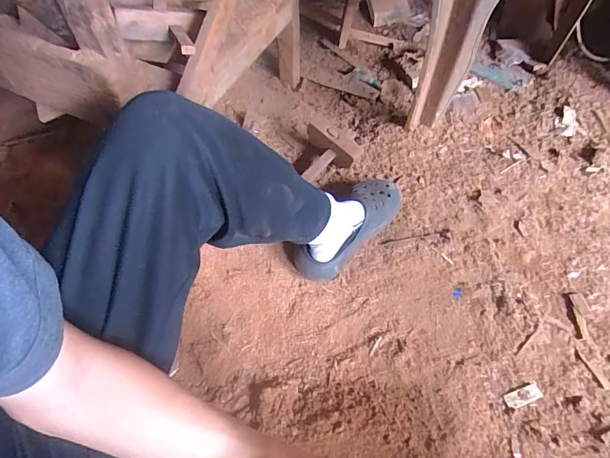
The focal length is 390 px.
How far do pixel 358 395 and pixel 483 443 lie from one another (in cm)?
19.3

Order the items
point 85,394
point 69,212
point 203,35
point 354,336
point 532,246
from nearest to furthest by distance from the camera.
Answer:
1. point 85,394
2. point 203,35
3. point 354,336
4. point 532,246
5. point 69,212

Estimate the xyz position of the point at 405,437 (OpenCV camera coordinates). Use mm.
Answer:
(147, 305, 566)

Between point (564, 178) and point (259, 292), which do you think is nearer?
point (259, 292)

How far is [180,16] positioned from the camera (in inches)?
25.60

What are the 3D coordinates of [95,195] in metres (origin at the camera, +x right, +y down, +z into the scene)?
(-0.188, -0.030, 0.347)

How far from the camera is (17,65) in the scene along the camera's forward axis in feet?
1.798

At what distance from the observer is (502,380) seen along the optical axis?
640 millimetres

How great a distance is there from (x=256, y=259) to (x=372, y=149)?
0.394m

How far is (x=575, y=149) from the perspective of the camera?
35.43 inches

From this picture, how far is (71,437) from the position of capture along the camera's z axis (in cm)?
30.0

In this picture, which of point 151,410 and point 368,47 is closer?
point 151,410

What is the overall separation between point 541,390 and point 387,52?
958 mm

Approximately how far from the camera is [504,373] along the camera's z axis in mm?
646

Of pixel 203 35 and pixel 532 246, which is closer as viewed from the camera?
pixel 203 35

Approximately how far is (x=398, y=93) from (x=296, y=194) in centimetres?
62.9

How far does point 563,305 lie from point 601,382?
0.139 metres

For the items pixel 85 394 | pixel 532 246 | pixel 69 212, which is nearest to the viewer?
pixel 85 394

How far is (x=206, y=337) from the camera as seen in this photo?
66.7 centimetres

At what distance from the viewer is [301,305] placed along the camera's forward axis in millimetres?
701

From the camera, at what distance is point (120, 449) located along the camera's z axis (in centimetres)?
31.4

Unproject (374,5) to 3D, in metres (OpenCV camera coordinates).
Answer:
(0.223, -0.719, 1.248)

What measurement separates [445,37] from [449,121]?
0.753 feet
